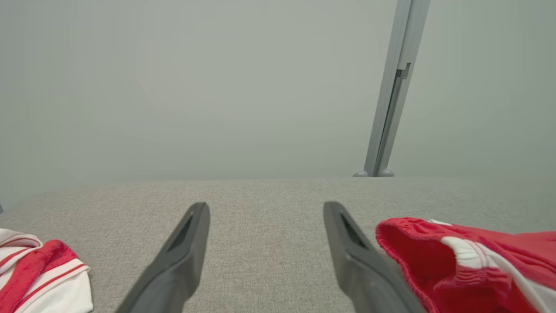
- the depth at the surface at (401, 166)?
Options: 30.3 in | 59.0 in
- 30.3 in
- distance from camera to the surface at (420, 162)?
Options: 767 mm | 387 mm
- 767 mm
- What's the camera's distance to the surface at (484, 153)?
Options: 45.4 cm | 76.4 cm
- 76.4 cm
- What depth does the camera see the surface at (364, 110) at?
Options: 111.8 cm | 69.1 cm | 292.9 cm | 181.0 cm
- 69.1 cm
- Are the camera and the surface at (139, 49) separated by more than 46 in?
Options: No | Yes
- No
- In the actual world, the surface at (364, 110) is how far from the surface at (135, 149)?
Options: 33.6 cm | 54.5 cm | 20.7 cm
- 54.5 cm
